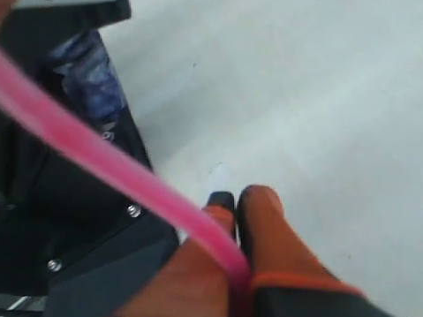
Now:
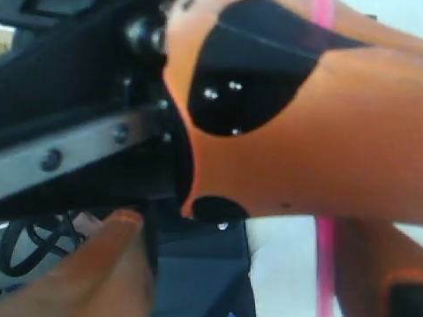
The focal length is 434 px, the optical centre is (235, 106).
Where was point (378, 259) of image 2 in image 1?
on the gripper
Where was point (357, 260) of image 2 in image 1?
on the gripper
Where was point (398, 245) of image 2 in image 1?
on the gripper
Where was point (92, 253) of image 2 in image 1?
on the gripper
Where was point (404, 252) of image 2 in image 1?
on the gripper
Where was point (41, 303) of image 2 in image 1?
on the gripper
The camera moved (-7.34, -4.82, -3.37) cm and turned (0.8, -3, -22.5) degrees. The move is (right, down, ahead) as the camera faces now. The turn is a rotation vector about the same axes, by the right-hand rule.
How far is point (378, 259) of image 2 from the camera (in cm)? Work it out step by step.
Same point in image 1: it moves with the camera, so can't triangulate
Estimated depth ~ 8.0 cm
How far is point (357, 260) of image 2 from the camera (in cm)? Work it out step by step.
Same point in image 1: it moves with the camera, so can't triangulate
Estimated depth ~ 9.1 cm
